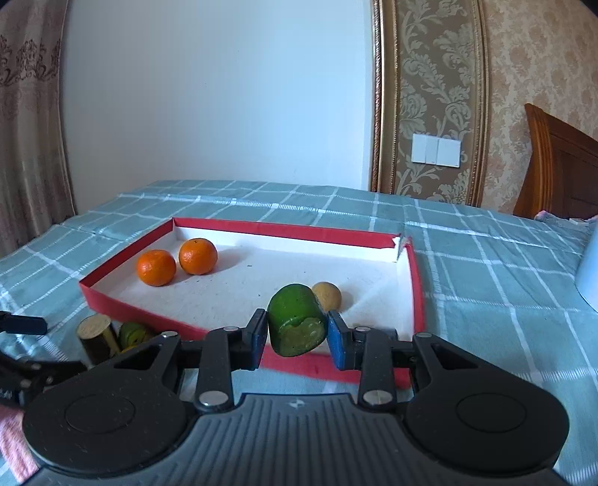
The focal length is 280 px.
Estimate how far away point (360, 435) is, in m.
0.045
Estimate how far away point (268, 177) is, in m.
0.912
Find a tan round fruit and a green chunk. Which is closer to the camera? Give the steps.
Tan round fruit: at (329, 296), depth: about 24.0 cm
Green chunk: at (298, 324), depth: about 12.3 cm
Compare the depths: 12.3 < 24.0
Answer: green chunk
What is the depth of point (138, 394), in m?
0.051
